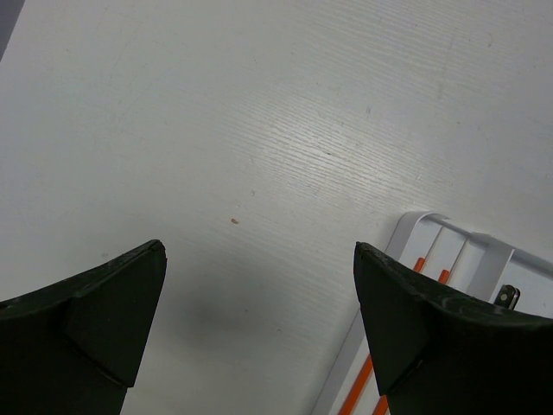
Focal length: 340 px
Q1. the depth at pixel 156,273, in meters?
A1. The camera is 0.139 m from pixel 156,273.

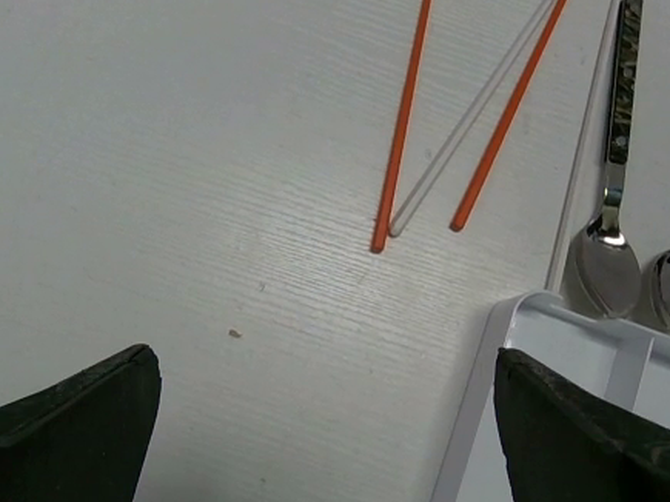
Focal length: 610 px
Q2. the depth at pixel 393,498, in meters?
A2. The camera is 0.320 m from pixel 393,498.

